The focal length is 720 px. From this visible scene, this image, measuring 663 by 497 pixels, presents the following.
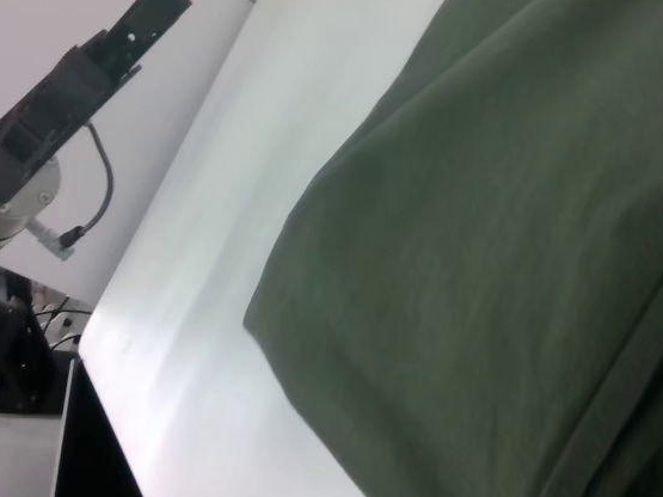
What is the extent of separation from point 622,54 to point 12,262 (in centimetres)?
71.1

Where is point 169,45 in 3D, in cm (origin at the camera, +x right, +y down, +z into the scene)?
(-19.0, -23.7, 85.6)

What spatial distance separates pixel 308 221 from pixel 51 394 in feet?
4.896

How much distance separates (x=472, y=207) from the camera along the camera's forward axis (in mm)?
319

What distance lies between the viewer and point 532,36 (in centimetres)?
34.7

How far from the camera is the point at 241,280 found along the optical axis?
1.731ft

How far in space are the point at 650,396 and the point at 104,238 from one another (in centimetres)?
74.2

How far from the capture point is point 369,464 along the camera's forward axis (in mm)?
301

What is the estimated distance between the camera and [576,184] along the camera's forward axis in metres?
0.274

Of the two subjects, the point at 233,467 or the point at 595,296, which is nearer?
the point at 595,296

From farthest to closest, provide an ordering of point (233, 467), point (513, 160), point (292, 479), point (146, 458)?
point (146, 458), point (233, 467), point (292, 479), point (513, 160)

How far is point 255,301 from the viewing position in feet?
1.502

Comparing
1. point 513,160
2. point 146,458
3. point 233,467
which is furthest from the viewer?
point 146,458

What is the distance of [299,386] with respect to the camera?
0.372 metres

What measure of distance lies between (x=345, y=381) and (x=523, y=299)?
10.5 cm

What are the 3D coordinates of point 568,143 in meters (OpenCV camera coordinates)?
(0.094, -0.041, 0.289)

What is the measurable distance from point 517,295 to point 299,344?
0.149 m

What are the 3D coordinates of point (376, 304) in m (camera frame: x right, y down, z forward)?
(0.022, 0.027, 0.345)

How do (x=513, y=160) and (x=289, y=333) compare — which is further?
(x=289, y=333)

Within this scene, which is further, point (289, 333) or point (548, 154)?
point (289, 333)

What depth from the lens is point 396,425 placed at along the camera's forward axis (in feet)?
0.974

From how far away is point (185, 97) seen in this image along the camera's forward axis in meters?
0.872

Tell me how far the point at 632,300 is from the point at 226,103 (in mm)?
604
